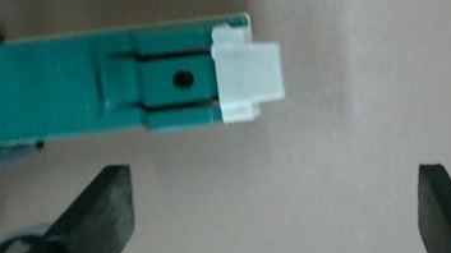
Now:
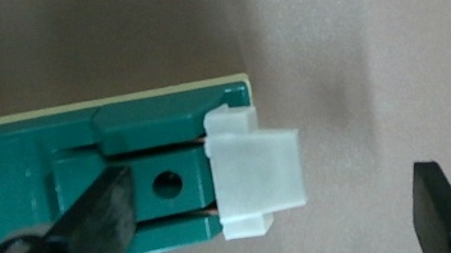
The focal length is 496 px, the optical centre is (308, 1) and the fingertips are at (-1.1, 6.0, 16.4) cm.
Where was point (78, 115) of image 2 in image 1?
[120, 31]
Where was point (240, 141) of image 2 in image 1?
[237, 48]
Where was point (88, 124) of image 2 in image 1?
[128, 36]
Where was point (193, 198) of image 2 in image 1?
[201, 90]
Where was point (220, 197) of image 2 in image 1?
[220, 89]
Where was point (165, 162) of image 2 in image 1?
[182, 63]
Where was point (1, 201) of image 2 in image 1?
[63, 88]
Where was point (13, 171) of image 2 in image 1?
[72, 67]
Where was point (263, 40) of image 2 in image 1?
out of view
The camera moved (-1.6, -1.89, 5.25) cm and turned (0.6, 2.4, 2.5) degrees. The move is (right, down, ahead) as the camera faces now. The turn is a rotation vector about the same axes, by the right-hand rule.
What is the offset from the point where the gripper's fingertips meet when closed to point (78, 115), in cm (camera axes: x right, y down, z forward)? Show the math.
Match in image 1: (120, 31)
Lens distortion: small
Without the rotation = (120, 31) rotated by (-0.6, -2.4, -2.5) degrees = (97, 46)
Disparity in y = 46 - 115 = -69 px
Pixels from centre = 46 - 1 = 45 px
Depth = (focal length · move down - pixels from centre · move ahead) / disparity = (496 · (-1.89) - 45 · 5.25) / (-69) = (-937.44 - 236.25) / (-69) = -1173.69 / (-69) = 17.0 cm
Right of the camera = (x - centre x) · depth / focal length = (78 - 308) · 17.0 / 496 = -7.9 cm
Down from the camera = (y - centre y) · depth / focal length = (115 - 1) · 17.0 / 496 = 3.9 cm
Offset = (right, down, depth) - fingertips = (-7.9, 3.9, 17.0) - (-1.1, 6.0, 16.4) = (-6.8, -2.1, 0.6) cm
Is that point where the fingertips would close? no
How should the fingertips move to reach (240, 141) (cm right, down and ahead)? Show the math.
Match in image 1: (237, 48)
Lens distortion: small
Without the rotation = (237, 48) rotated by (-0.6, -2.4, -2.5) degrees = (218, 57)
Disparity in y = 57 - 141 = -84 px
Pixels from centre = 57 - 1 = 56 px
Depth = (focal length · move down - pixels from centre · move ahead) / disparity = (496 · (-1.89) - 56 · 5.25) / (-84) = (-937.44 - 294) / (-84) = -1231.44 / (-84) = 14.7 cm
Right of the camera = (x - centre x) · depth / focal length = (240 - 308) · 14.7 / 496 = -2.0 cm
Down from the camera = (y - centre y) · depth / focal length = (141 - 1) · 14.7 / 496 = 4.1 cm
Offset = (right, down, depth) - fingertips = (-2.0, 4.1, 14.7) - (-1.1, 6.0, 16.4) = (-0.9, -1.9, -1.7) cm
Is that point where the fingertips would close? no
